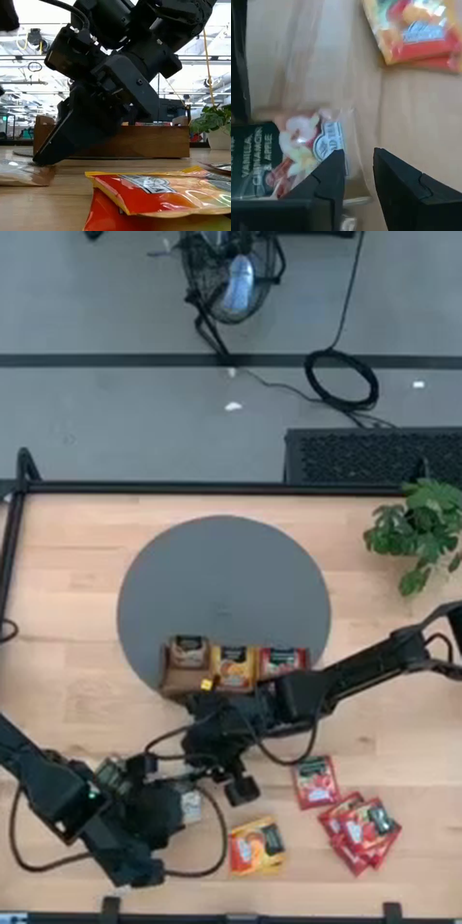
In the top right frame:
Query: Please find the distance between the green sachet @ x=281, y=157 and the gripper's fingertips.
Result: 4.1 centimetres
